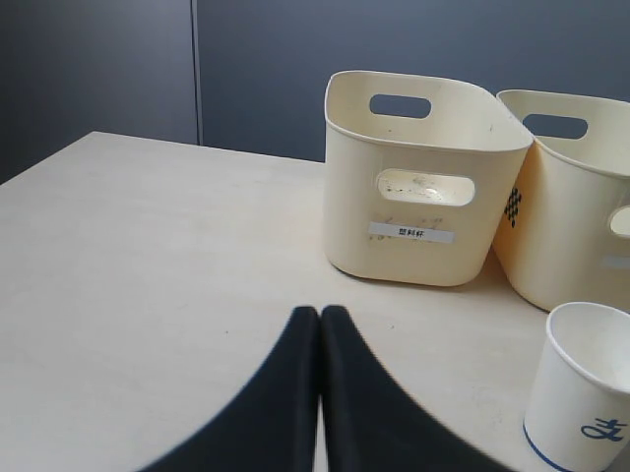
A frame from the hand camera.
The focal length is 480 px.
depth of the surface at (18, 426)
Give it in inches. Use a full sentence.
The camera sees the surface at (18, 426) at a depth of 12.2 inches.
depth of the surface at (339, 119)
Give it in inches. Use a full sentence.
The camera sees the surface at (339, 119) at a depth of 23.4 inches.
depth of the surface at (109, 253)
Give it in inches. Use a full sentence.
The camera sees the surface at (109, 253) at a depth of 19.2 inches.
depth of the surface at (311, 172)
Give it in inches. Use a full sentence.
The camera sees the surface at (311, 172) at a depth of 27.4 inches.
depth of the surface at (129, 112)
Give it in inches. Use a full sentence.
The camera sees the surface at (129, 112) at a depth of 40.8 inches.
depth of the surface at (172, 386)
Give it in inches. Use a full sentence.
The camera sees the surface at (172, 386) at a depth of 13.8 inches.
